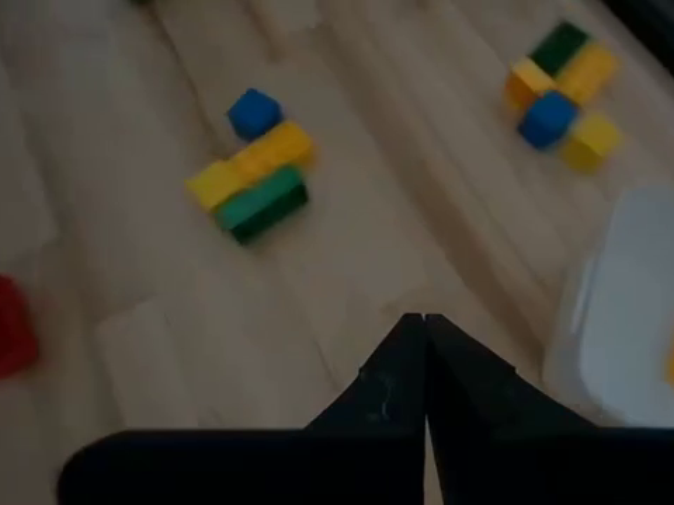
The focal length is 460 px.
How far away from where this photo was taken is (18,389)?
32.3 centimetres

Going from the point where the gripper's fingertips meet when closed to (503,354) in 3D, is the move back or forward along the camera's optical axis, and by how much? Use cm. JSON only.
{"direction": "forward", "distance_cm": 19.9}

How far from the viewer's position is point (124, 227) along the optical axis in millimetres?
361

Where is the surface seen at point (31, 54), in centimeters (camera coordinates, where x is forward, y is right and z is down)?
(43.1, -26.9, -17.6)

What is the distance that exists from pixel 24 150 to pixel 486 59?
1.306ft

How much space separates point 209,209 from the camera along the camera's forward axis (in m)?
0.330

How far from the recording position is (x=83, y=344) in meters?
0.331

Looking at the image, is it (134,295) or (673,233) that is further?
(134,295)

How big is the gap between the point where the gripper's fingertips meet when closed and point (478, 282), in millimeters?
234

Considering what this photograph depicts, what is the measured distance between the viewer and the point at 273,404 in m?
0.307

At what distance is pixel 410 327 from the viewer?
9.7 centimetres

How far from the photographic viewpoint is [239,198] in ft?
1.080

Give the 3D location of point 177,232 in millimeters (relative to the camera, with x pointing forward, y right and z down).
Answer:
(358, -119, -15)

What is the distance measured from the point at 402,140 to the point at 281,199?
0.383 feet

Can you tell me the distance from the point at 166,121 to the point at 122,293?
0.492ft

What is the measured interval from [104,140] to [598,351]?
0.413m

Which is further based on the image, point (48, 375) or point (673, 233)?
point (48, 375)

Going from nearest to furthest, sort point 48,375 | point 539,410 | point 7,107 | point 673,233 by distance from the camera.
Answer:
1. point 539,410
2. point 673,233
3. point 48,375
4. point 7,107

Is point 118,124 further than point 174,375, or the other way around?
point 118,124

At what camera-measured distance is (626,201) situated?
269 millimetres

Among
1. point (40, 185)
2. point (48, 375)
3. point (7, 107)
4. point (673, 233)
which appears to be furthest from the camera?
point (7, 107)

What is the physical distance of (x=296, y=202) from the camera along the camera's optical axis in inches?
13.68

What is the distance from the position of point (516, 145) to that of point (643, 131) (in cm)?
11.4

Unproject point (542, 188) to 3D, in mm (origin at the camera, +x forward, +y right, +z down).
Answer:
(351, 165, -51)

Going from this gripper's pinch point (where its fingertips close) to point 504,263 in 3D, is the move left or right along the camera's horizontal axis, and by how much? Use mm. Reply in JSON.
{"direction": "right", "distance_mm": 104}

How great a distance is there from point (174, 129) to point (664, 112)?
1.380 feet

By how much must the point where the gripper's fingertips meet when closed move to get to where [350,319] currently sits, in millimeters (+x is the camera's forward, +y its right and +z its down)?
(216, -11, 28)
